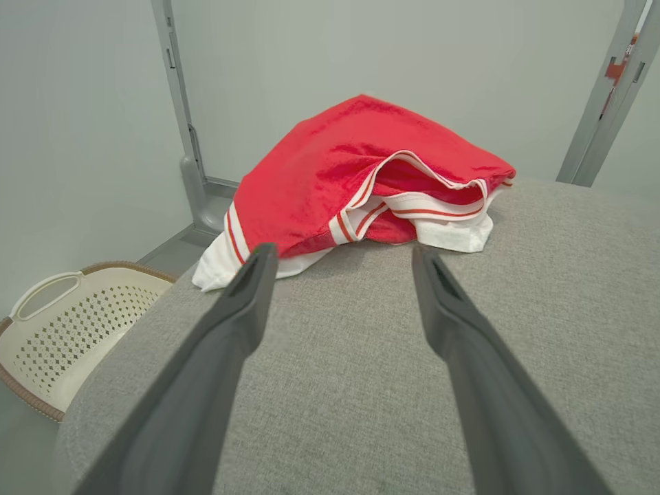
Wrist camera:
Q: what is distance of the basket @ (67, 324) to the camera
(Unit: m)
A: roughly 0.614 m
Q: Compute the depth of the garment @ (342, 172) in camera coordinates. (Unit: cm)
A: roughly 29.4 cm
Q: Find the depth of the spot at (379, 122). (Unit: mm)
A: roughly 341 mm
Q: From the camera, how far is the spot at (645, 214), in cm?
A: roughly 36.5 cm
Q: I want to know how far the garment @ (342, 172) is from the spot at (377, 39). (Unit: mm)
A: roughly 555 mm
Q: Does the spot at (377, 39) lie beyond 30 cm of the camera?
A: yes
